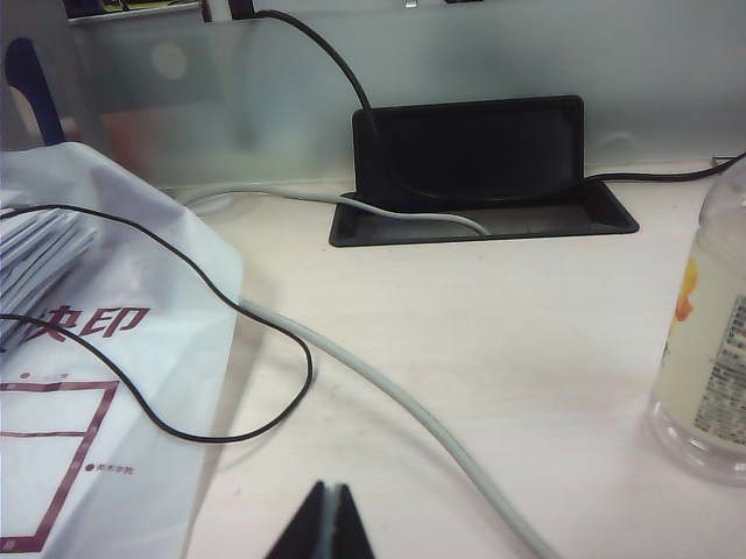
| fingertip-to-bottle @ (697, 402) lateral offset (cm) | right: 15 |
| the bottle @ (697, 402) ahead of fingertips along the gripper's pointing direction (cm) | 11 |
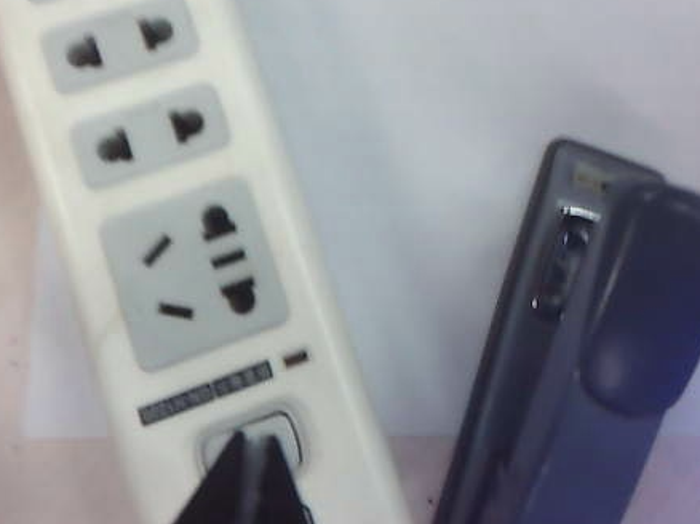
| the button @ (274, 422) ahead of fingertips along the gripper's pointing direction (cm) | 4 |
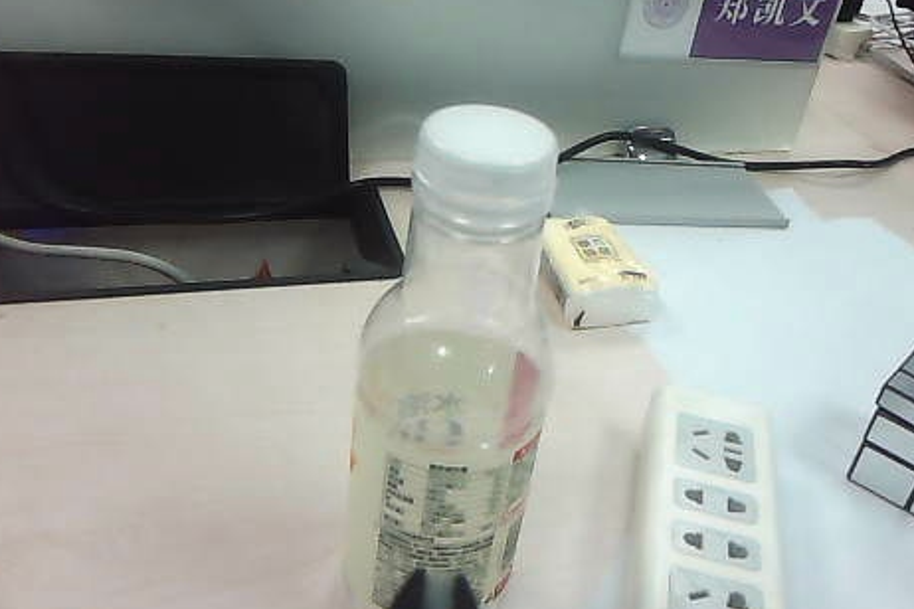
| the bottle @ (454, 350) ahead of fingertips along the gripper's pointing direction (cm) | 15 |
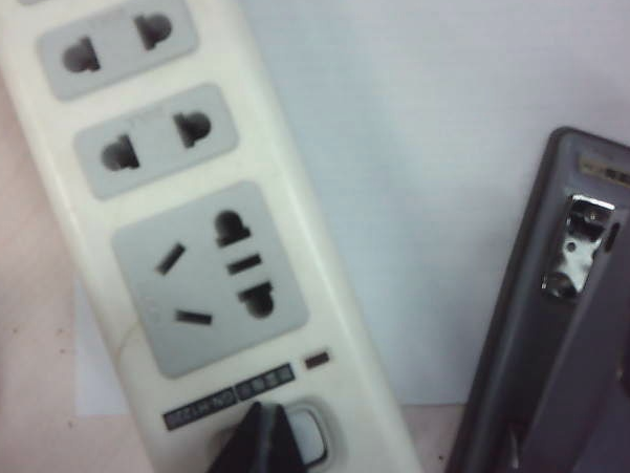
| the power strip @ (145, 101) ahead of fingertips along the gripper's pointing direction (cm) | 4 |
